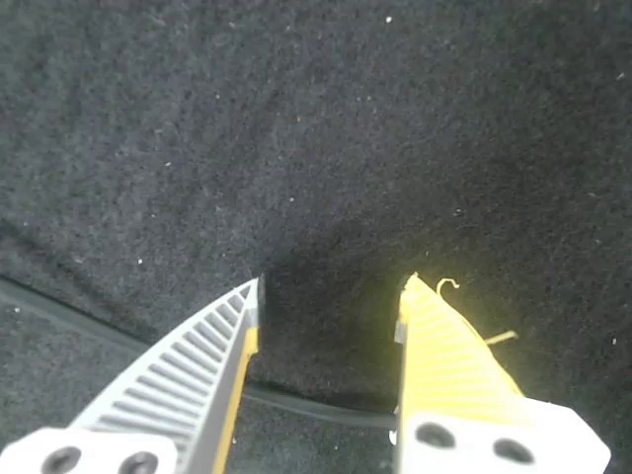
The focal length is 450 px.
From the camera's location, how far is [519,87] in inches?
4.47

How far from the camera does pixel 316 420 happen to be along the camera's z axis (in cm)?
13.8

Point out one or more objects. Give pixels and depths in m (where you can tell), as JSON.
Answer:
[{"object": "black table cloth", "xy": [297, 118], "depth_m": 0.113}, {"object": "thin black cable", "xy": [59, 309]}]

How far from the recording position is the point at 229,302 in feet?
0.356

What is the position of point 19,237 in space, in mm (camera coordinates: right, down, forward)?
(-74, 2, 117)

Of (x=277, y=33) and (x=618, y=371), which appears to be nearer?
(x=277, y=33)

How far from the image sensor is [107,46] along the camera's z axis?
0.348 feet

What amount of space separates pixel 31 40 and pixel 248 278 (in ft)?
0.255

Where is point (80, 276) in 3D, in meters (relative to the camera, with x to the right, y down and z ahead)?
(-0.060, 0.012, 0.121)

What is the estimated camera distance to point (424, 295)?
0.373 feet

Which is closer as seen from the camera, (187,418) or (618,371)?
(187,418)

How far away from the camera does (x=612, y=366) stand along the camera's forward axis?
0.453 feet

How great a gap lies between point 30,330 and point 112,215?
4.1 centimetres

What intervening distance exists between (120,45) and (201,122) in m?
0.025

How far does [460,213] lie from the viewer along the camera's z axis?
0.122 metres

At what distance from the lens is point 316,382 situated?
13.3cm

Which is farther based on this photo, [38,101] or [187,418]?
[38,101]

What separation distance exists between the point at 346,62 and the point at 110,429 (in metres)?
0.092
